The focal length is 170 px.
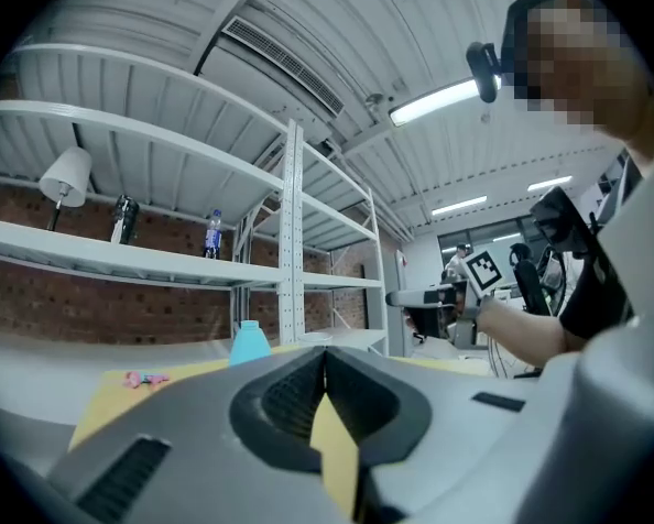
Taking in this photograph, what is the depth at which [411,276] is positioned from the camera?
4.721m

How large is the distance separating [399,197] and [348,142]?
1.896 metres

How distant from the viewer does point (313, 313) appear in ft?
5.328

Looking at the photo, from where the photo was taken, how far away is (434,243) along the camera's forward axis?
4469 mm

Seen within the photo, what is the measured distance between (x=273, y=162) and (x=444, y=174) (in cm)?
299.6

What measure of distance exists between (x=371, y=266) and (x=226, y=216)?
1994 millimetres

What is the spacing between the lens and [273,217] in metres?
1.031

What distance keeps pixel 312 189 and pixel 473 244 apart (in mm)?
4988

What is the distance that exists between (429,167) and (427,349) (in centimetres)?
297.8

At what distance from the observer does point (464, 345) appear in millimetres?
196

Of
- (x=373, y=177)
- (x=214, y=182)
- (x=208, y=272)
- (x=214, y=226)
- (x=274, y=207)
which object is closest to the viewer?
(x=208, y=272)

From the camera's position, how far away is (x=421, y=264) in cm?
461.0

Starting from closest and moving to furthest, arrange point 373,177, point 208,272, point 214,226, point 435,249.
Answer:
point 208,272
point 214,226
point 373,177
point 435,249

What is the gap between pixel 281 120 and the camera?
4.293ft

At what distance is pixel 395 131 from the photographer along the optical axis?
61.20 inches

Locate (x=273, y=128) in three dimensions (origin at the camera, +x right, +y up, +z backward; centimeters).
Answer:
(-30.1, 75.9, -77.2)

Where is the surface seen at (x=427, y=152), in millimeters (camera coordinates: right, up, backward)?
(1520, 1666, -2035)

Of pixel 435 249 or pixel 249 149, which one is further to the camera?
pixel 435 249

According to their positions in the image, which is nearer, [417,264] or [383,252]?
[383,252]

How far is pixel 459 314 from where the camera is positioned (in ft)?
0.684

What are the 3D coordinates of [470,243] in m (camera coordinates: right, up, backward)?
(4.138, 0.540, -3.919)

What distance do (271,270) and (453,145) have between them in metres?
2.999

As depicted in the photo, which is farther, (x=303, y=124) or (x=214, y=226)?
(x=303, y=124)
